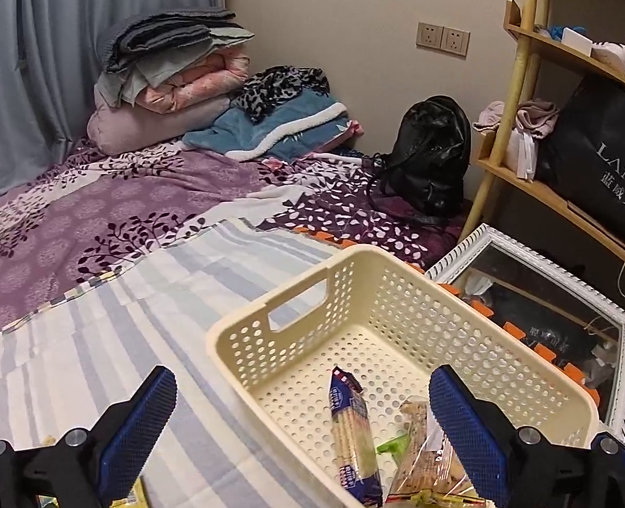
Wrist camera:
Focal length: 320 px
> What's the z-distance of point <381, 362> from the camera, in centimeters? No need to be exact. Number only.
33
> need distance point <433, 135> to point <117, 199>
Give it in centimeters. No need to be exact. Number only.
86
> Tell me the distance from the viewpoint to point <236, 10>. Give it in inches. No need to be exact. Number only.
49
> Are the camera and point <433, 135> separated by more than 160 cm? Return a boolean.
false
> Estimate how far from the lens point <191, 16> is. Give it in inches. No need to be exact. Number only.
34
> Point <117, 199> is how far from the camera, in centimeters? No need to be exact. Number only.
77
